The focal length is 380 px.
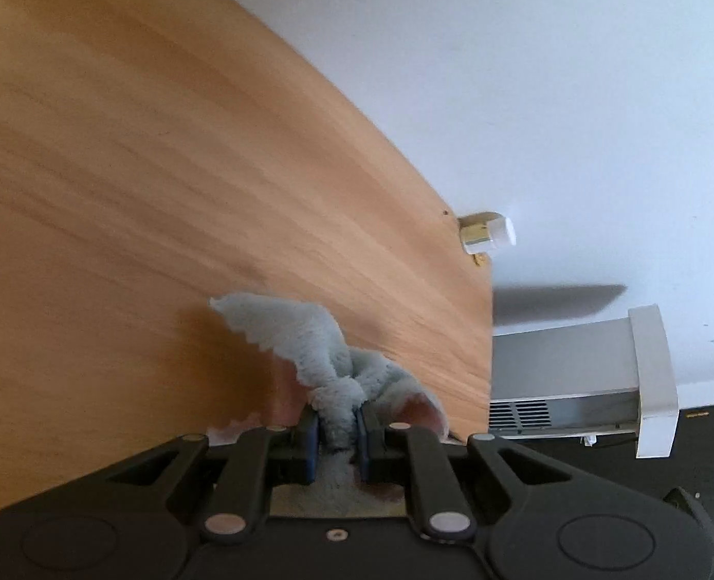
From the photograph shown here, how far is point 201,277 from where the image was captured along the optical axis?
20.2 cm

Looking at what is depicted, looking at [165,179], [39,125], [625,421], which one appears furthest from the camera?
[625,421]

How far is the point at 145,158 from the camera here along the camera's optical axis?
0.18 m

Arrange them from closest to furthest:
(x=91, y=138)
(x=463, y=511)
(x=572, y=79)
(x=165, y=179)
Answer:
(x=463, y=511), (x=91, y=138), (x=165, y=179), (x=572, y=79)

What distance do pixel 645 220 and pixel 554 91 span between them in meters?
0.27

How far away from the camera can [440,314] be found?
1.392 feet

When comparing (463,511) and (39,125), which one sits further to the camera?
(39,125)

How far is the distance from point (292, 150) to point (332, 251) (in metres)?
0.08

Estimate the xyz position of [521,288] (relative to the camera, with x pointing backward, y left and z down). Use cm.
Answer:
(-67.7, -30.7, -0.6)

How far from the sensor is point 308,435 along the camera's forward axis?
99 millimetres

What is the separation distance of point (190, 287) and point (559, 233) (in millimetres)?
502

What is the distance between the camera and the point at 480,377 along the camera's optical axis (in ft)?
1.63

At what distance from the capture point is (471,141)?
386mm

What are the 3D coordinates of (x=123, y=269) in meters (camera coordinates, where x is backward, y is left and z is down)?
(-0.166, 0.114, -0.012)

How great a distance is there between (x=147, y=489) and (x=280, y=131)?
0.27 m

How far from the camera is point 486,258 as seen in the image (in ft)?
1.92

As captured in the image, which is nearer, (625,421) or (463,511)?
(463,511)

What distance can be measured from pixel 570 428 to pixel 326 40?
2.218 feet

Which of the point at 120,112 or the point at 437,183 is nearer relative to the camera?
the point at 120,112

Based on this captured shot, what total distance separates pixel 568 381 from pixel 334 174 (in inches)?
19.11

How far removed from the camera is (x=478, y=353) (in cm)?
50.1

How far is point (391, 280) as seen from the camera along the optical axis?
35.6cm

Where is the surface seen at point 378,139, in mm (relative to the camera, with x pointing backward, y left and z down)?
(-384, -24, -158)
